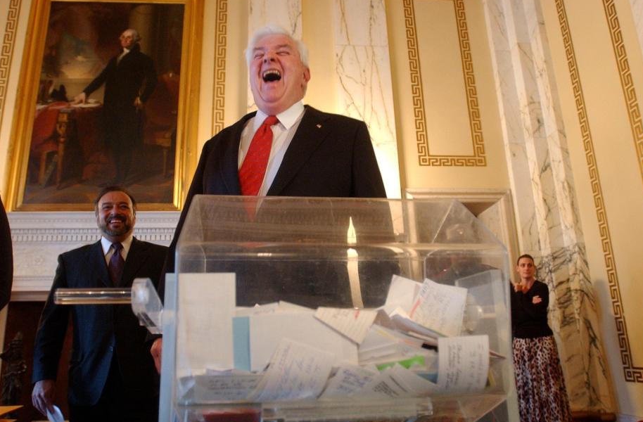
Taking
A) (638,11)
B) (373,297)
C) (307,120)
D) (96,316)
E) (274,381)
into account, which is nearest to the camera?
(274,381)

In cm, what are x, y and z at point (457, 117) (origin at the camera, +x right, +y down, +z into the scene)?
(143, -99, 565)

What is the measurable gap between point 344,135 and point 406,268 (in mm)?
698

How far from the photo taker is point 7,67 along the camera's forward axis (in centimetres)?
537

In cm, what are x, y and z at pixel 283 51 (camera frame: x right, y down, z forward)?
(-11, -46, 154)

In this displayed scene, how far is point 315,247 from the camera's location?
83 cm

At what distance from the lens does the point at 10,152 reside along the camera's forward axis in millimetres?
5082

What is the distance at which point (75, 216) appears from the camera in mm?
4864

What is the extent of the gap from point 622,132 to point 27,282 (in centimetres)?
515

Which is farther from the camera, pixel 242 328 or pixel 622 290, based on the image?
pixel 622 290

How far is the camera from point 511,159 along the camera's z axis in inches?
215

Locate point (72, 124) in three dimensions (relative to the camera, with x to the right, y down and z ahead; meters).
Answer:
(-2.47, -0.86, 5.28)

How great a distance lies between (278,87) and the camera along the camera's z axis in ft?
4.92

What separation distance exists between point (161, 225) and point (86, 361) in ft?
9.11

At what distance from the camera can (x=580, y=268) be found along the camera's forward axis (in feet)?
15.4

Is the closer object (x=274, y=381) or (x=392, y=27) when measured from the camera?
(x=274, y=381)

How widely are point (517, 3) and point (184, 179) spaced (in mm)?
4014

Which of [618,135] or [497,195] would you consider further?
[497,195]

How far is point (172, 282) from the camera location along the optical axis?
0.80 meters

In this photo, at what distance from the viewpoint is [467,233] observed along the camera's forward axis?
92cm

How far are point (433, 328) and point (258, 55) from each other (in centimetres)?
105

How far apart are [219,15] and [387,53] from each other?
1847mm

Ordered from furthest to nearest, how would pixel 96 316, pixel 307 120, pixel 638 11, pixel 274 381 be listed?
pixel 638 11 → pixel 96 316 → pixel 307 120 → pixel 274 381
